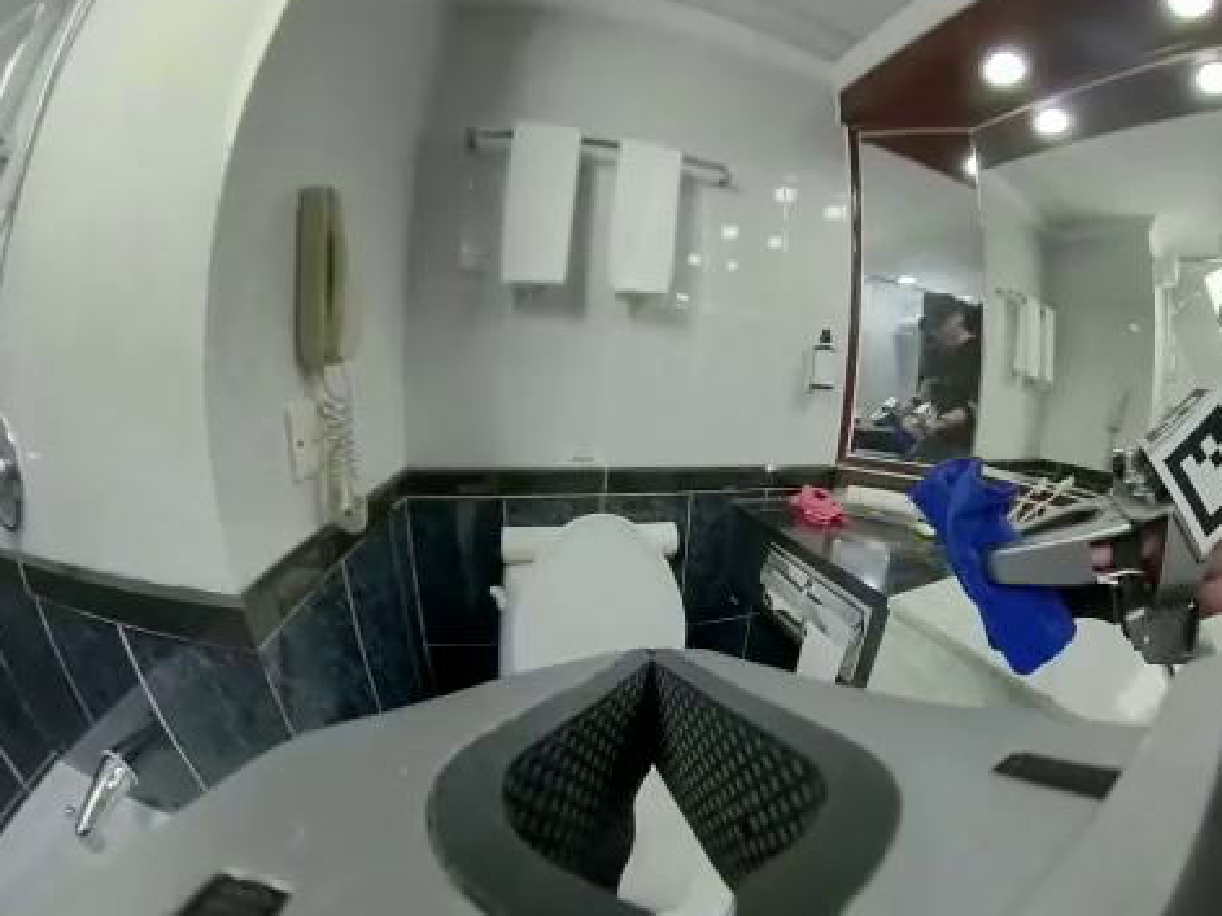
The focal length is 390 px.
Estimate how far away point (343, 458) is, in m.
0.425
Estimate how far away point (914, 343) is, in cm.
98.8
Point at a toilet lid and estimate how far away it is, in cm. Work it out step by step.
Pixel: (600, 590)
Edges: (515, 599), (669, 576)
Size in pixels = √((669 - 515)² + (599 - 576)²) = 156 px
True size ≈ 30.6 cm
Distance = focal length × true size / size in pixels = 390 × 30.6 / 156 = 76.5 cm
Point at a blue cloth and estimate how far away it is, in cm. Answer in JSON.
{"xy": [976, 517], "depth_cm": 21.1}
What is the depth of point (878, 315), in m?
1.023
